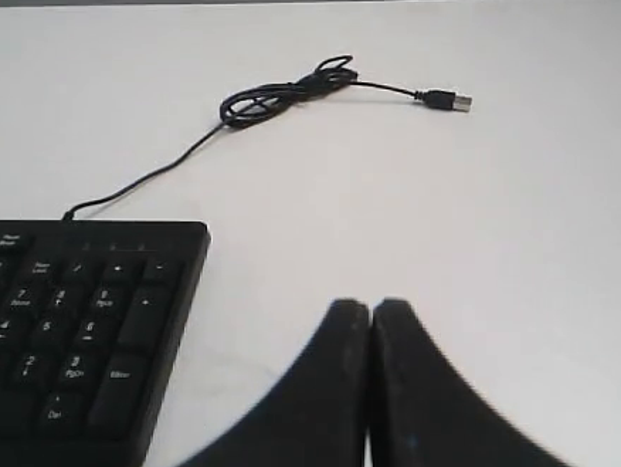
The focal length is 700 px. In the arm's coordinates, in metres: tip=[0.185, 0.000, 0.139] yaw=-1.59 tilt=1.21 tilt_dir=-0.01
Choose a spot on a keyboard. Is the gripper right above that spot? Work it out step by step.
Keyboard: pixel (44, 324)
Spot straight below the gripper: below the image
Offset right in the image ≈ -0.145 m
Offset up in the image ≈ 0.131 m
Image right, in the arm's axes = (cos(yaw), sin(yaw)) = (cos(-1.59), sin(-1.59)) = (-0.019, -1.000)
Image up, in the arm's axes = (-sin(yaw), cos(yaw)) = (1.000, -0.019)
Move = offset right × image right + offset up × image up = -0.145 × (-0.019, -1.000) + 0.131 × (1.000, -0.019) = (0.134, 0.143) m
Goal = tip + move = (0.185, 0.000) + (0.134, 0.143) = (0.319, 0.143) m
Distance to move = √(0.134² + 0.143²) = 0.196 m
Lined up (within 0.02 m)? 0.196 ≥ 0.02, so no
